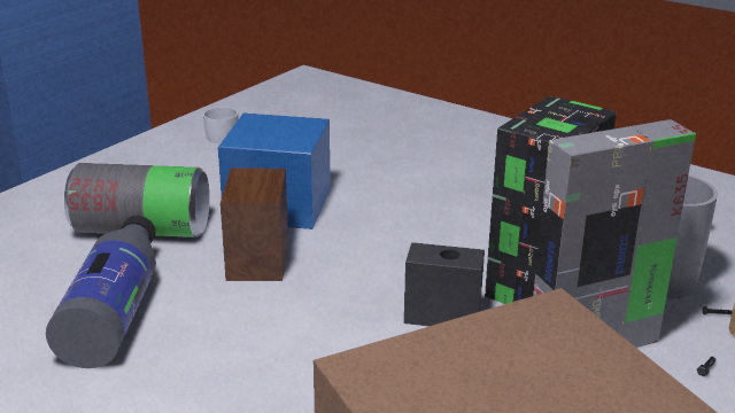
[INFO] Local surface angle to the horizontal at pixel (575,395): 0 deg
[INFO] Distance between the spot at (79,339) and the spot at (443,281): 28 cm
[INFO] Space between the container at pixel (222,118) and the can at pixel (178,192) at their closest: 17 cm
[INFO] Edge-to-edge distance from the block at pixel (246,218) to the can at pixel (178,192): 3 cm
